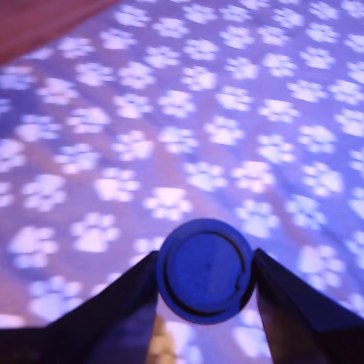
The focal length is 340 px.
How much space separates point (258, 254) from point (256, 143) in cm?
20.0

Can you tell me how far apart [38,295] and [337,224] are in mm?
228

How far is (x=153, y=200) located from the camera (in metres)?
0.275

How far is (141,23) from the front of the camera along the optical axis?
37.9cm

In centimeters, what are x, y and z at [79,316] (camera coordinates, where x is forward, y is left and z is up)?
(8.3, 2.4, -3.2)

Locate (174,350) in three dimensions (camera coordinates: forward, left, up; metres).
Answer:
(0.222, 0.005, -0.110)

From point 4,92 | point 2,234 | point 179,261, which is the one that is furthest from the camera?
point 4,92

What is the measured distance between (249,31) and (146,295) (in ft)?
1.157

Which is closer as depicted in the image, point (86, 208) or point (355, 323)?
point (355, 323)

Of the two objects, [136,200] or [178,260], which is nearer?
[178,260]

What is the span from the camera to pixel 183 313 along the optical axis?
0.114m

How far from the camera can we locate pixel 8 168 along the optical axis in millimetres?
285

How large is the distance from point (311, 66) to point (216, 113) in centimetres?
12.3

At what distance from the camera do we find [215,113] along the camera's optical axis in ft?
1.054

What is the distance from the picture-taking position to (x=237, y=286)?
116 millimetres

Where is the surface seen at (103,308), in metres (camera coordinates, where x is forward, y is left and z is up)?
(0.086, 0.020, -0.032)

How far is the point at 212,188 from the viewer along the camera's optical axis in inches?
11.09

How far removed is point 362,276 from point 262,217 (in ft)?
0.270

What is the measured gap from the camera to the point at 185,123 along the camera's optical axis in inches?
12.38

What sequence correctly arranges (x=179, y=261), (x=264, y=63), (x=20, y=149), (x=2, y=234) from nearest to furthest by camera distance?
(x=179, y=261)
(x=2, y=234)
(x=20, y=149)
(x=264, y=63)

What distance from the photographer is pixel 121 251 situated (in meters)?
0.254

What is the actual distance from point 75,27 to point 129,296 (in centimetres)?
35.9

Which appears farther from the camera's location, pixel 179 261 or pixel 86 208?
pixel 86 208
